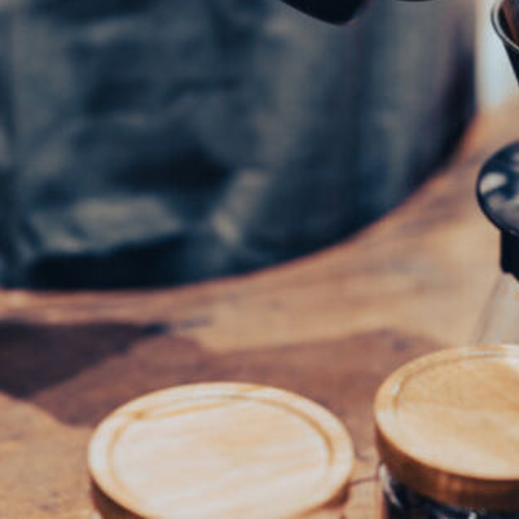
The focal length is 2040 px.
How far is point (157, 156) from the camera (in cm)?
113.3
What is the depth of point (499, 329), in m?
0.930
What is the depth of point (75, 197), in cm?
112.8
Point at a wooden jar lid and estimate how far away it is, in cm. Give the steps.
Pixel: (219, 455)
Endpoints: (90, 458), (354, 452)
Apparent size = sqrt((354 - 90)^2 + (458 - 452)^2) = 264 px
True size: about 10.4 cm
Depth = focal length * true size / apparent size = 2040 * 10.4 / 264 = 80.4 cm
